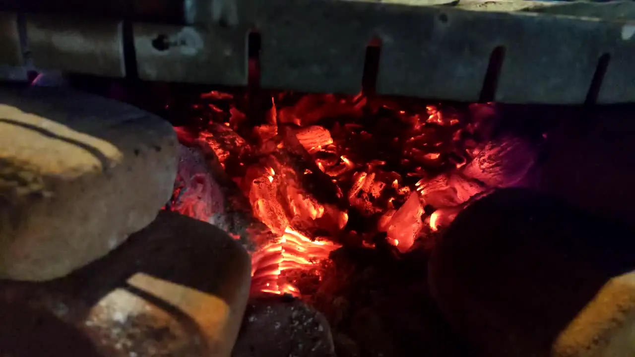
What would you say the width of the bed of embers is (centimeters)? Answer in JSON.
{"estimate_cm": 29.0}

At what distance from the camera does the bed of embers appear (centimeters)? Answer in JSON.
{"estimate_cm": 52.1}

